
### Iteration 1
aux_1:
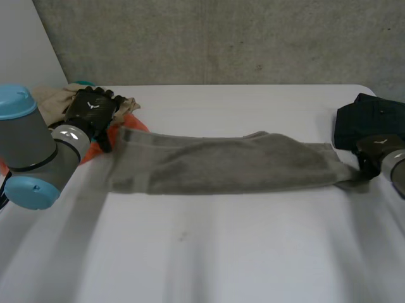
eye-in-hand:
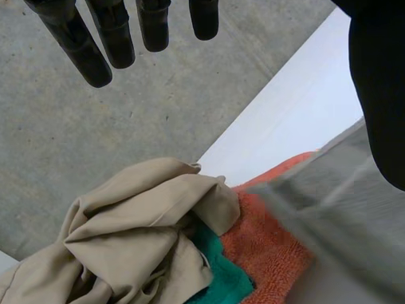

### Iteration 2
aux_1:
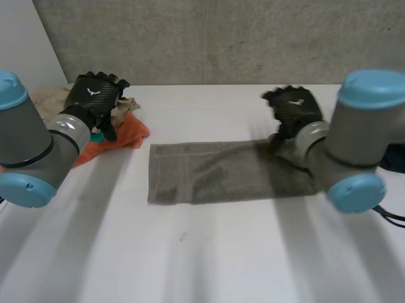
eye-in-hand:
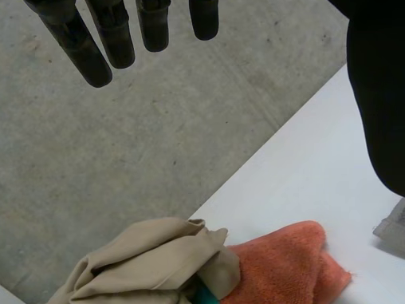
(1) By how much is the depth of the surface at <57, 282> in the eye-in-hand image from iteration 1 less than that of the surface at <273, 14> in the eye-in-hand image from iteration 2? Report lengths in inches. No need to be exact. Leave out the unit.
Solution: 15
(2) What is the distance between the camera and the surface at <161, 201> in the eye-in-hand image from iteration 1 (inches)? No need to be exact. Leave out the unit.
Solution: 10
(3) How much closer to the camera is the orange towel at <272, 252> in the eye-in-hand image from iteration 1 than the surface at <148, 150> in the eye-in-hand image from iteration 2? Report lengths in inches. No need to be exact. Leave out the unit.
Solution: 14
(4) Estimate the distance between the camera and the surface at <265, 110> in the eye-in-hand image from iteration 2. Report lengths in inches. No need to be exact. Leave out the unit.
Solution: 25
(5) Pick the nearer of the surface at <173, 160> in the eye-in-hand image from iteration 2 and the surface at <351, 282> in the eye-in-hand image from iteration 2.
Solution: surface at <351, 282> in the eye-in-hand image from iteration 2
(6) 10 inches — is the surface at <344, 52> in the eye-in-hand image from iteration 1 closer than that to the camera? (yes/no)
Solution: no
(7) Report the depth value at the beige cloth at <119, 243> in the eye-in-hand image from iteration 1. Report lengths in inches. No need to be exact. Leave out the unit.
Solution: 10
